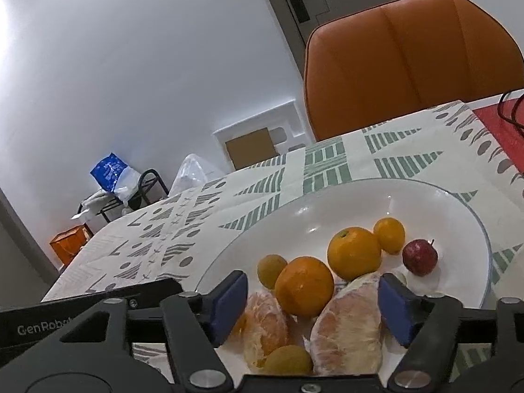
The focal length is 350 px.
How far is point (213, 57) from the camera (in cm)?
157.6
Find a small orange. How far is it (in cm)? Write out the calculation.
Pixel: (353, 250)
Edge pixels: (328, 262), (378, 242)
Size in pixels = sqrt((378 - 328)^2 + (262 - 242)^2) = 54 px
Actual size: about 3.6 cm
Distance from the camera = focal length * actual size / size in pixels = 350 * 3.6 / 54 = 23.3 cm
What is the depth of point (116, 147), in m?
1.84
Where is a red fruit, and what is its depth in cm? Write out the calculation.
Pixel: (418, 254)
Edge pixels: (403, 264), (436, 251)
Size in pixels = sqrt((436 - 403)^2 + (264 - 251)^2) = 35 px
Actual size: about 2.3 cm
Distance from the camera = focal length * actual size / size in pixels = 350 * 2.3 / 35 = 23.0 cm
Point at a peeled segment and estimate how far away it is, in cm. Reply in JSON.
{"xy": [346, 334], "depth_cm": 18.6}
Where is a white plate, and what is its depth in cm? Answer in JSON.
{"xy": [302, 229], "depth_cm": 29.0}
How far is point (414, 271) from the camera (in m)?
0.21
